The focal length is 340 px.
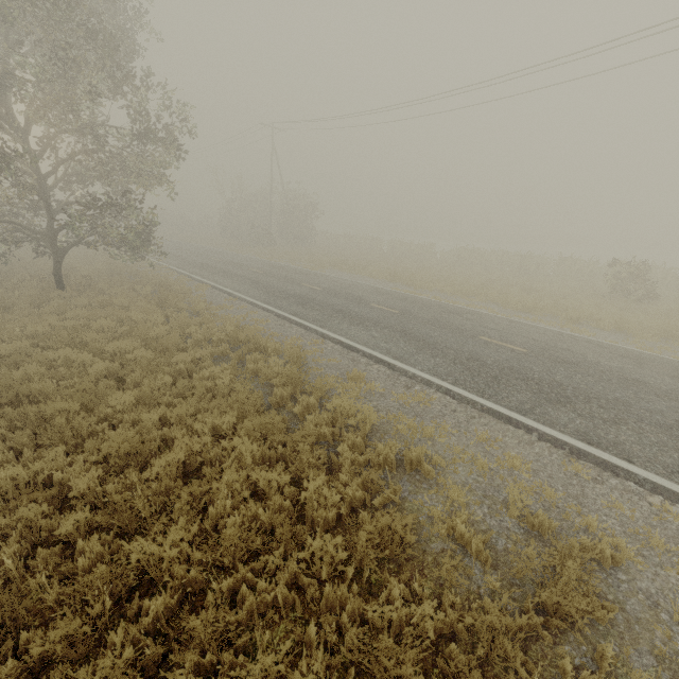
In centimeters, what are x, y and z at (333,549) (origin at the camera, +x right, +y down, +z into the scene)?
(-7, 253, 410)

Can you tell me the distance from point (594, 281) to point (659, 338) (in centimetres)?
1159

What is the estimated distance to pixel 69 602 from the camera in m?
3.45

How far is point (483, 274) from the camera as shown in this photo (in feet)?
77.8

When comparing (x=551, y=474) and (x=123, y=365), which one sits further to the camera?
(x=123, y=365)

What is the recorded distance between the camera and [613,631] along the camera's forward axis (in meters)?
3.55

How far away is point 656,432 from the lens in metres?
6.54

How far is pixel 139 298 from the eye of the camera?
14.6 m

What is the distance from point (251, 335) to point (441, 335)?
609 centimetres

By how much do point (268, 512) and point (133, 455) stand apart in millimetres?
2519

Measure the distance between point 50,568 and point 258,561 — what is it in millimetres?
2519

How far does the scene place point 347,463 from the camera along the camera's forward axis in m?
5.36

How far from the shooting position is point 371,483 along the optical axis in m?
5.21

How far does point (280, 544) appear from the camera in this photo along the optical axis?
424 cm

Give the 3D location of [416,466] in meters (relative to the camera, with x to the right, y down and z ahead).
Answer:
(1.29, 2.12, 5.69)

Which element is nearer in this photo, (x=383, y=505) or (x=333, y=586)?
(x=333, y=586)

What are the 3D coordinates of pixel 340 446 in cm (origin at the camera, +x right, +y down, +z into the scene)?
(1, 184, 587)

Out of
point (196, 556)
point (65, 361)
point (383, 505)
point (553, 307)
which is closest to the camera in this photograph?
point (196, 556)

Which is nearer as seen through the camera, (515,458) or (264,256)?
(515,458)

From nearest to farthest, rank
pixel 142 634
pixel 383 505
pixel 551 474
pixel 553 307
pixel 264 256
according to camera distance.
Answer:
pixel 142 634 → pixel 383 505 → pixel 551 474 → pixel 553 307 → pixel 264 256

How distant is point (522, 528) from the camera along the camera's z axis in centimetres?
468

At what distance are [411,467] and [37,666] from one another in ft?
15.7

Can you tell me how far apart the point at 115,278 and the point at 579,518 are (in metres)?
20.6
